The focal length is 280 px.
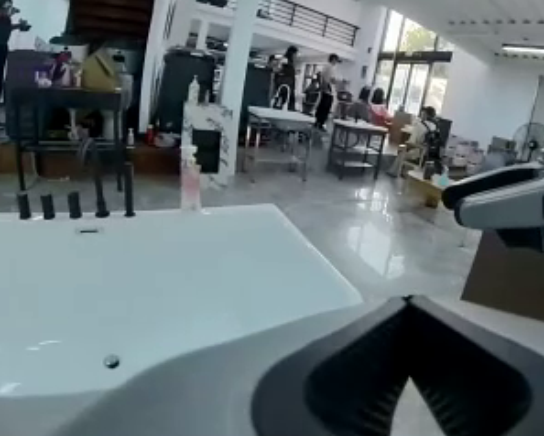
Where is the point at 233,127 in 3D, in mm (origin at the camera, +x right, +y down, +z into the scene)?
(-456, -964, 3098)

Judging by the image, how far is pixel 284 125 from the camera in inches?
130.08

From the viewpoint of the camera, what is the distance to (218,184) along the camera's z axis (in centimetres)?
312.6

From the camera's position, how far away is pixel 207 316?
2.447ft

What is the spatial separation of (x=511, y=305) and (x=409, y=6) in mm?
4496

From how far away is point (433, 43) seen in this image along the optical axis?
3.815m

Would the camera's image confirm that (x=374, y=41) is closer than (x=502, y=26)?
No

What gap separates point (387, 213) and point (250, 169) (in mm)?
1838

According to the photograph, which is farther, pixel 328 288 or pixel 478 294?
pixel 478 294

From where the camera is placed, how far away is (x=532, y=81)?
2.926 meters

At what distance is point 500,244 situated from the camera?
0.976 m

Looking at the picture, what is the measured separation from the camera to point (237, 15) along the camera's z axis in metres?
2.799

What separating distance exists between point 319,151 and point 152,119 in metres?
2.584

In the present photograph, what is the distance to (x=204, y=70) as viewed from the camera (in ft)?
10.147

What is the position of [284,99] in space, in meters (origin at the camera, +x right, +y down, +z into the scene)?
(0.095, -1.571, 3.636)

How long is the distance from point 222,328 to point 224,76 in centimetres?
299.2

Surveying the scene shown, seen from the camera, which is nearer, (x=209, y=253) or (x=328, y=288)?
(x=328, y=288)

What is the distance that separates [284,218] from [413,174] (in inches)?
82.20

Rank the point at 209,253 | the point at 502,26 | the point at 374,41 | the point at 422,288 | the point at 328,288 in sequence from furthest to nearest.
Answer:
the point at 374,41, the point at 502,26, the point at 422,288, the point at 209,253, the point at 328,288

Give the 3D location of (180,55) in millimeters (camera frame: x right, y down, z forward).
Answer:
(-1161, -1735, 3016)

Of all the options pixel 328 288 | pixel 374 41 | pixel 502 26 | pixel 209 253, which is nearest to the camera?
pixel 328 288

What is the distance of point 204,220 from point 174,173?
232.8cm

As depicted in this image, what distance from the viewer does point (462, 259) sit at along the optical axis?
201.4cm
